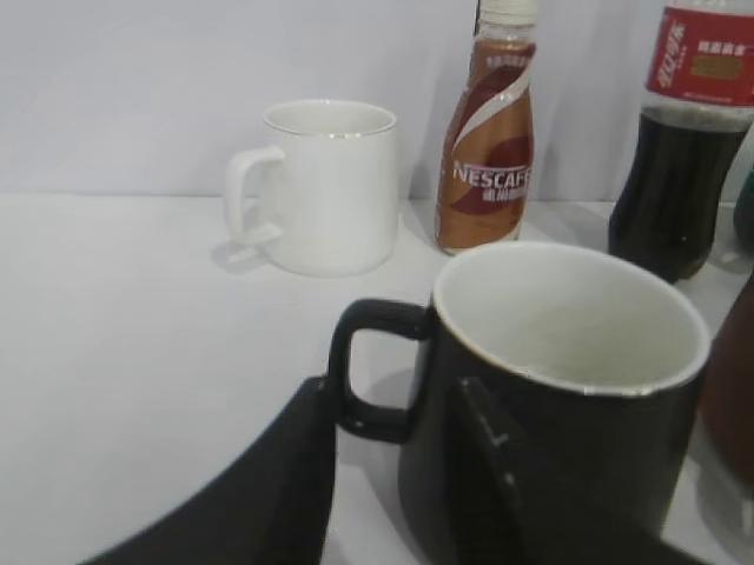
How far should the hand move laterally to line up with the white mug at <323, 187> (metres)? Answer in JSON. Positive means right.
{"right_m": -0.034}
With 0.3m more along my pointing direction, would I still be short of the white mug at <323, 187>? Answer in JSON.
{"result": false}
